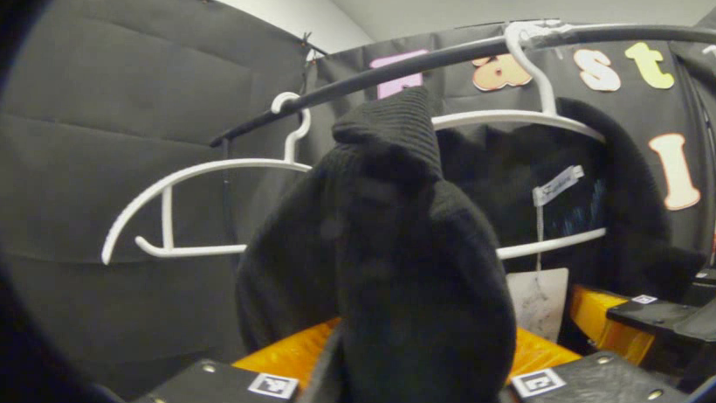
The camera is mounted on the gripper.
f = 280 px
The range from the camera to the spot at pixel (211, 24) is 844 millimetres.
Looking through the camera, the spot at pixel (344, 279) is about 103 millimetres away.
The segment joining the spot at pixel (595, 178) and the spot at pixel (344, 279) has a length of 224 millimetres.
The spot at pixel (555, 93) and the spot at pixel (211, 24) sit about 1437 millimetres from each other.
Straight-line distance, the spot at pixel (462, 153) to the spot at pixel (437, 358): 154 millimetres.
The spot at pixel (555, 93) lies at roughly 758 millimetres from the camera.
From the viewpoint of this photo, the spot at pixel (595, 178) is 175 millimetres away.
